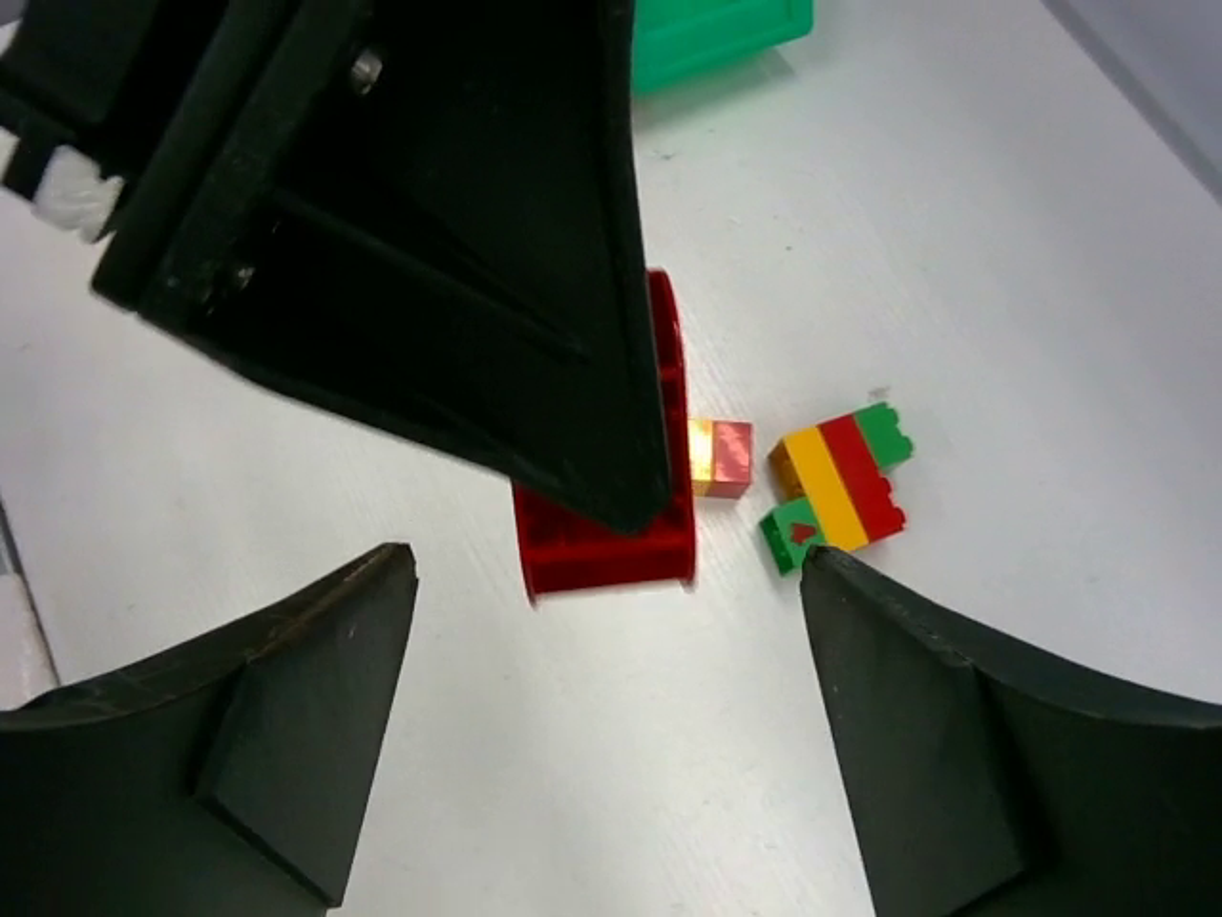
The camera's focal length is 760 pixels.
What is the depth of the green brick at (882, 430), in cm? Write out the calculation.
Real size ~ 3.1 cm
Endpoints: (870, 407), (899, 463)
Size in pixels = sqrt((899 - 870)**2 + (463 - 407)**2) = 63 px
Distance from the camera = focal length * real size / size in pixels = 760 * 3.1 / 63 = 37.4 cm
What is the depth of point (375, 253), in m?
0.090
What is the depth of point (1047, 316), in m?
0.424
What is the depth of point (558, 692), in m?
0.363
